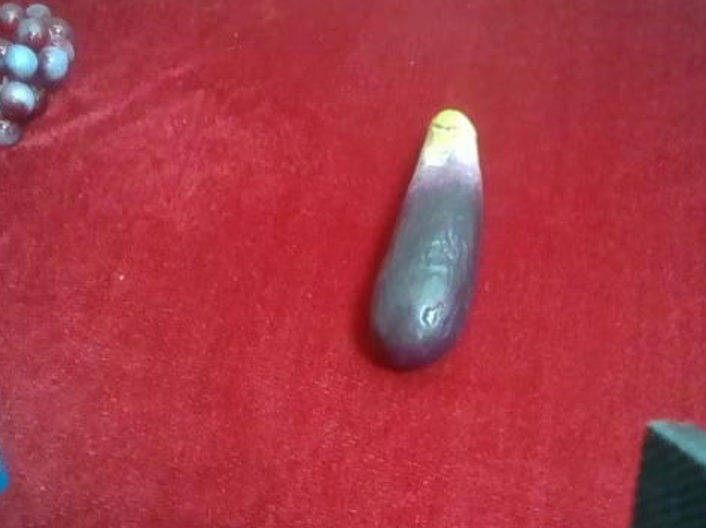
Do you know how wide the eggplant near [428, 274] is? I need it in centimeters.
approximately 4.1 cm
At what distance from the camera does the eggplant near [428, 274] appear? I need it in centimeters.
approximately 39.5 cm
